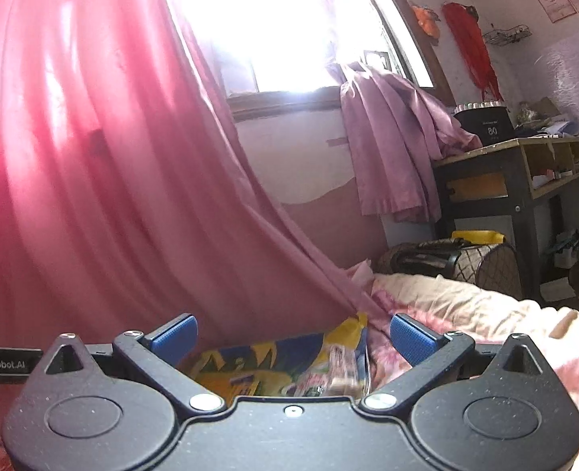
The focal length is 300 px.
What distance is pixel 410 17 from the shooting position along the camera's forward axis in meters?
0.947

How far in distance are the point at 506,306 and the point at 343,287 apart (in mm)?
306

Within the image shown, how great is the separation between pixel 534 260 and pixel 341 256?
525 mm

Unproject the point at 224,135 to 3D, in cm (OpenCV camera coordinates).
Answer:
(-12.7, -19.4, 55.0)

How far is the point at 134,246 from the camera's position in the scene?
58.9 centimetres

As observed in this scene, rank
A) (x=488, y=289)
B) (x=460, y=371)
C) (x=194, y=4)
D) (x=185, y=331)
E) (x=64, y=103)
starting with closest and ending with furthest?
(x=460, y=371), (x=185, y=331), (x=488, y=289), (x=64, y=103), (x=194, y=4)

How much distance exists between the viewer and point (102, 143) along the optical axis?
1.931 ft

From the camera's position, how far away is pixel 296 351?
531mm

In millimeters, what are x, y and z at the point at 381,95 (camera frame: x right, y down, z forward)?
(262, -405, 766)

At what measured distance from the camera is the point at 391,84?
771 mm

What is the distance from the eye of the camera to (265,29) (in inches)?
31.51

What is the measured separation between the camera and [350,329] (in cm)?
51.4

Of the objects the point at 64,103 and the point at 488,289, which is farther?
the point at 64,103

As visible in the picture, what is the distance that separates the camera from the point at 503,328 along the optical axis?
30.6cm

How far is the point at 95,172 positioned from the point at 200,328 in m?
0.429

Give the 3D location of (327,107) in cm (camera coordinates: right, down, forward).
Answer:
(10.8, -37.0, 80.6)

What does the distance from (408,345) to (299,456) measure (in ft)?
0.263

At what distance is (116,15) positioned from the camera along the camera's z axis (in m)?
0.518

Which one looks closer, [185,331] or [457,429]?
[457,429]

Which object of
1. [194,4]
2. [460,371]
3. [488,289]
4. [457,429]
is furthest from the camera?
[194,4]

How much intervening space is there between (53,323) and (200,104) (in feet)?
1.897

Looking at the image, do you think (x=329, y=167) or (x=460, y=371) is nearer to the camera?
(x=460, y=371)

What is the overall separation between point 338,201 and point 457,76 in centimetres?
86.3
